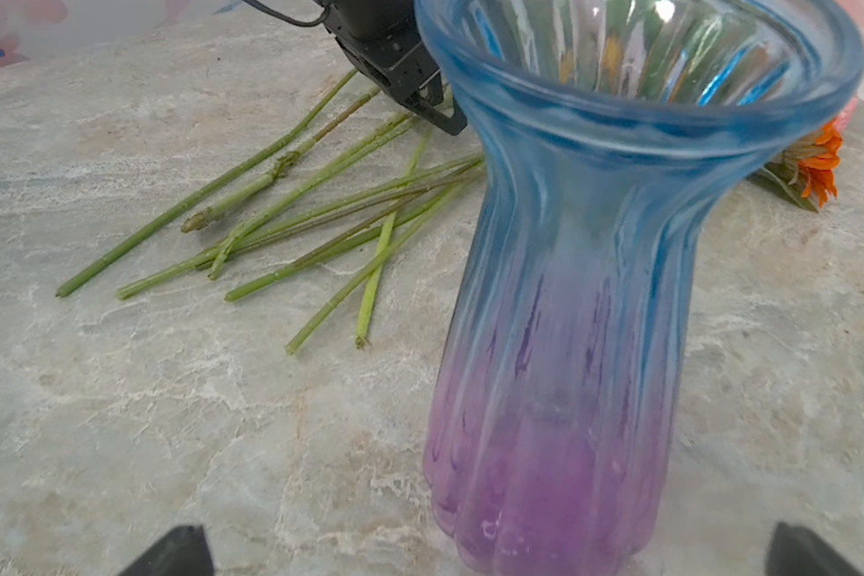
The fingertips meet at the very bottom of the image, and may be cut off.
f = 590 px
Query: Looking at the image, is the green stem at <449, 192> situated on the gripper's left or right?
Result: left
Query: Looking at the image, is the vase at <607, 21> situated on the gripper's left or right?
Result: right
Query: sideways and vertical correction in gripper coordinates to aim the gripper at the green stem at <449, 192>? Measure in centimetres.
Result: left: 2.4 centimetres, then down: 8.9 centimetres
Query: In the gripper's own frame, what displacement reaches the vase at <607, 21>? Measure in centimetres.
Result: right: 3.5 centimetres, then up: 6.1 centimetres, then forward: 10.9 centimetres
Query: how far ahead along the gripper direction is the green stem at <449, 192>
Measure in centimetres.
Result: 33.4 centimetres
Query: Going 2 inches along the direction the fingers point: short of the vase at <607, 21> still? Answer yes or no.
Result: yes
